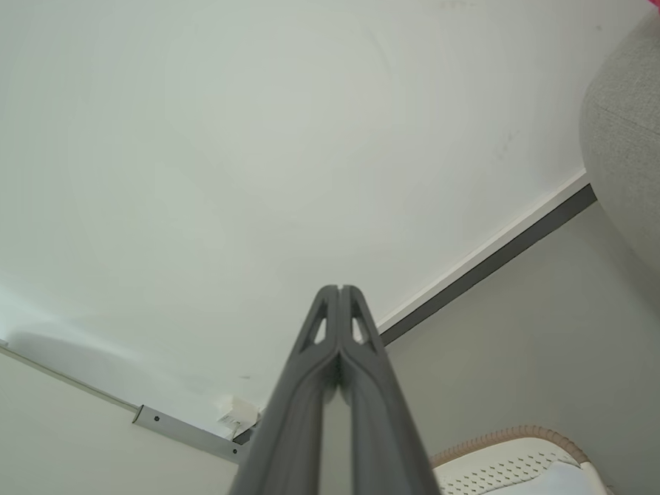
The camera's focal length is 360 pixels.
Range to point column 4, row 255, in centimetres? 78.5 centimetres.
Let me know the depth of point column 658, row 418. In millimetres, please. 386 millimetres.
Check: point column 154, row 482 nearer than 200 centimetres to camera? Yes.
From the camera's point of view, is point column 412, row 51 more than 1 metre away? No.
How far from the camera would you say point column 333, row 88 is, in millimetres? 573 millimetres.
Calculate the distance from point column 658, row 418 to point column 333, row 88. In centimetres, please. 61.8 centimetres.
